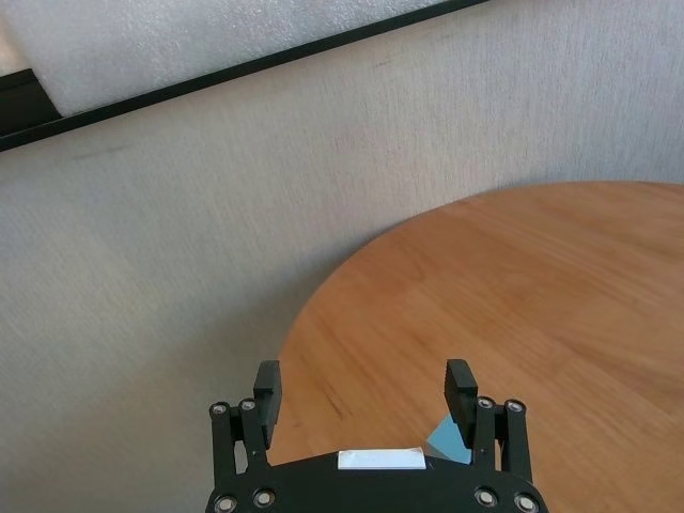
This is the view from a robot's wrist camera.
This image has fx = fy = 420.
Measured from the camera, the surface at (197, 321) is 59 centimetres away.
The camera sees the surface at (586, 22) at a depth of 49 centimetres.
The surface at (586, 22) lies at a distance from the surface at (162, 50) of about 48 centimetres.
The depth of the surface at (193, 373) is 64 centimetres.
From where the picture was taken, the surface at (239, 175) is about 49 centimetres away.
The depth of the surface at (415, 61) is 47 centimetres.
